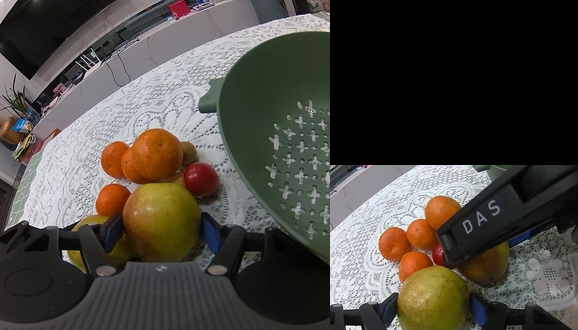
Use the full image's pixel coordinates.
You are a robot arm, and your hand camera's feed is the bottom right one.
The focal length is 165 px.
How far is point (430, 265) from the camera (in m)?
0.173
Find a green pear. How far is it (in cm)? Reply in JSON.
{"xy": [432, 303], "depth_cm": 11.7}
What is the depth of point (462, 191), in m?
0.283
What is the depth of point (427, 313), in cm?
11.6
